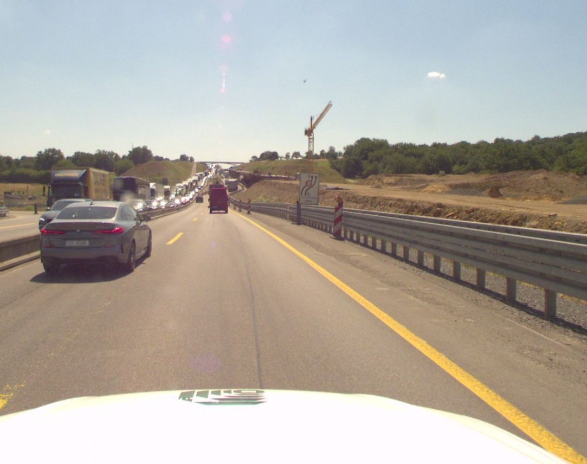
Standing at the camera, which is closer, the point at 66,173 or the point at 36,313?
the point at 36,313

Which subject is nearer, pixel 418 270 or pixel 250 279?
pixel 250 279

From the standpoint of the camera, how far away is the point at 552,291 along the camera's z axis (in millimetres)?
7540

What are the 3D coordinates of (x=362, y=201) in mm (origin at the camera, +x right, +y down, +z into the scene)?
(5812, -2745, 47813)

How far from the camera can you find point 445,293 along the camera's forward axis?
877 centimetres

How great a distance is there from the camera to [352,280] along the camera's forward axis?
965 cm

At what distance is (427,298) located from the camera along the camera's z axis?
8206 mm

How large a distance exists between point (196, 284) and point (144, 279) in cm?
105

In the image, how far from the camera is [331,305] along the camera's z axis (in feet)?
24.6

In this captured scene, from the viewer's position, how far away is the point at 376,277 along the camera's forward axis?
10.2 m

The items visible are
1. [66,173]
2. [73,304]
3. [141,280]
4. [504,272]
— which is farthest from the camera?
[66,173]

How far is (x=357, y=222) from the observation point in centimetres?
1786

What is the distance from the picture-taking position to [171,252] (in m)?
13.8

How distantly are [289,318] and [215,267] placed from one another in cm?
485

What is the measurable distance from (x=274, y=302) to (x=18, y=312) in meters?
3.44

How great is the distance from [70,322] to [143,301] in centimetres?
143

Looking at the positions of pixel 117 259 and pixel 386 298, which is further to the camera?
pixel 117 259

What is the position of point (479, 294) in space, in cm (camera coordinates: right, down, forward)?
(284, 94, 890)

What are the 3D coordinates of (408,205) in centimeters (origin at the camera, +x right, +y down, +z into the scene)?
(771, -186, 3780)

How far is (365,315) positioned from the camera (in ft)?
22.6

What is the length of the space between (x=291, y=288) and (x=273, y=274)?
1343 mm

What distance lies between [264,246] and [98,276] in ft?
22.4

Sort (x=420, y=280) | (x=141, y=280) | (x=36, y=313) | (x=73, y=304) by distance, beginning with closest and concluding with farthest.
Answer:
1. (x=36, y=313)
2. (x=73, y=304)
3. (x=141, y=280)
4. (x=420, y=280)
